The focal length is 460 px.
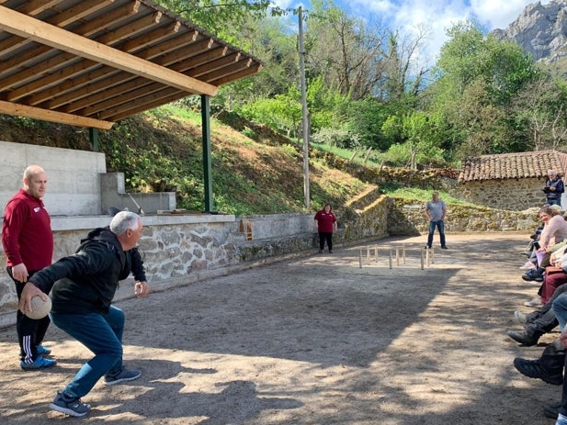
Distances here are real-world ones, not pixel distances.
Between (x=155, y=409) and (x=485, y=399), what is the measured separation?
7.75 ft

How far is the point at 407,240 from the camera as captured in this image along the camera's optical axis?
66.1 feet

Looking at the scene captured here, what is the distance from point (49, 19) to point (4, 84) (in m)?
2.50

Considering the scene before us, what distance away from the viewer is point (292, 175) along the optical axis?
19.6 meters

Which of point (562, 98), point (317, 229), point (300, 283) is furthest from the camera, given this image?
point (562, 98)

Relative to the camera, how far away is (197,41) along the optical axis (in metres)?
8.51

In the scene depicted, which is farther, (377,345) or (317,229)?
(317,229)

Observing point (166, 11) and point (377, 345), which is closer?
point (377, 345)

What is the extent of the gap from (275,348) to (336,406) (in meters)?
1.52

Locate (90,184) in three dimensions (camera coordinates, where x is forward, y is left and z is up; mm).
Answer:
(10881, 4596, 655)

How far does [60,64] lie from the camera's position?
794cm

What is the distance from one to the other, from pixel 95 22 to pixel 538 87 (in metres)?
38.4

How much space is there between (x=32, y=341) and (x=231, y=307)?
307 centimetres

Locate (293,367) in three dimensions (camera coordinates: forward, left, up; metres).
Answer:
(4.11, -0.09, -1.38)

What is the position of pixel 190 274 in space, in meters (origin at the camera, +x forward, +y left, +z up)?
(9.11, 1.84, -1.24)

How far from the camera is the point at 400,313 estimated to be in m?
6.21

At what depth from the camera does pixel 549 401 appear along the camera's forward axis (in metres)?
3.30

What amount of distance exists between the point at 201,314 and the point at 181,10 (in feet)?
40.9

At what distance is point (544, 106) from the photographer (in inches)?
1446

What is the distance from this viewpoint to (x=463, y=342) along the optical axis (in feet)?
15.8

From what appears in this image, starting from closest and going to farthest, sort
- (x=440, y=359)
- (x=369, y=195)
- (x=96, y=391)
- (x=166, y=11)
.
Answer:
(x=96, y=391)
(x=440, y=359)
(x=166, y=11)
(x=369, y=195)

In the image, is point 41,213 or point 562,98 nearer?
point 41,213

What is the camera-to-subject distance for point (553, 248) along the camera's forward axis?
6120mm
